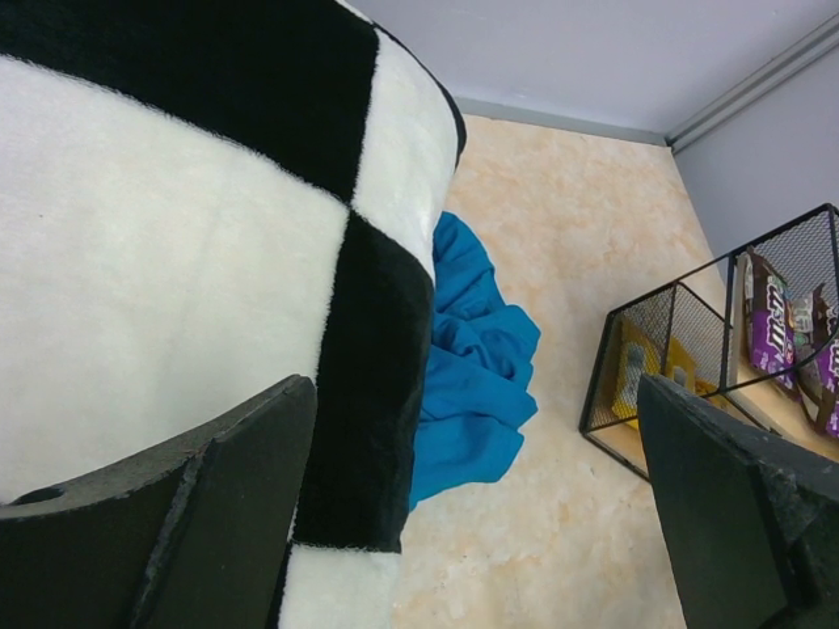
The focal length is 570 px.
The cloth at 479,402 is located 295 mm from the end effector's fingertips.
